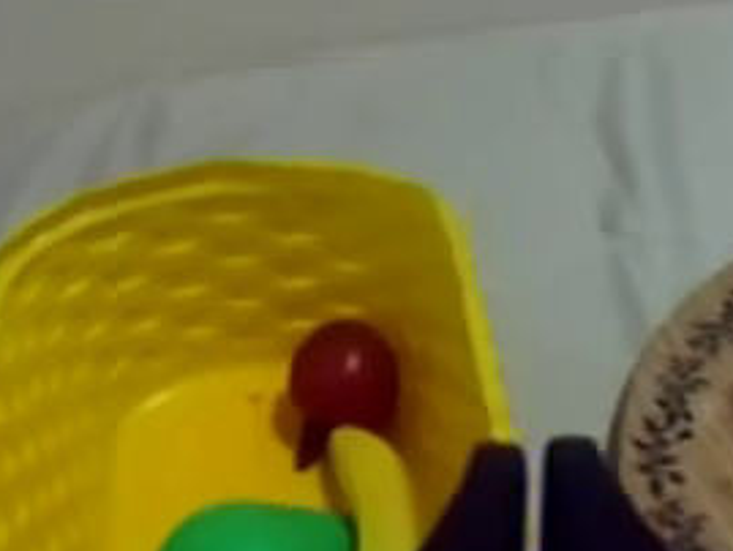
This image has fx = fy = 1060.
Prompt: Compared with the surface at 456,195, is the surface at 347,473 closer to the camera?
a: Yes
b: No
Response: a: Yes

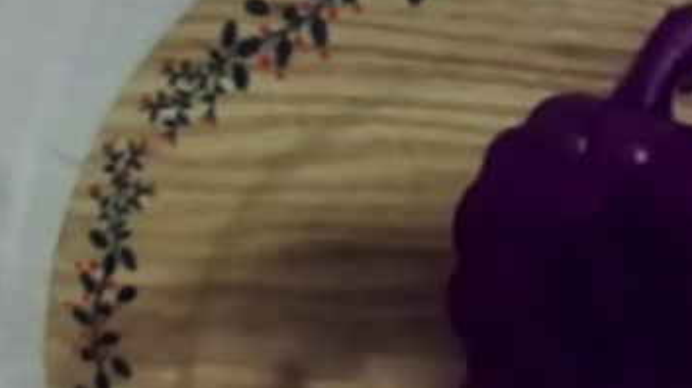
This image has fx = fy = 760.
Prompt: Compared with the surface at 393,349, is the surface at 51,79 closer to the camera?
a: Yes
b: No
Response: b: No

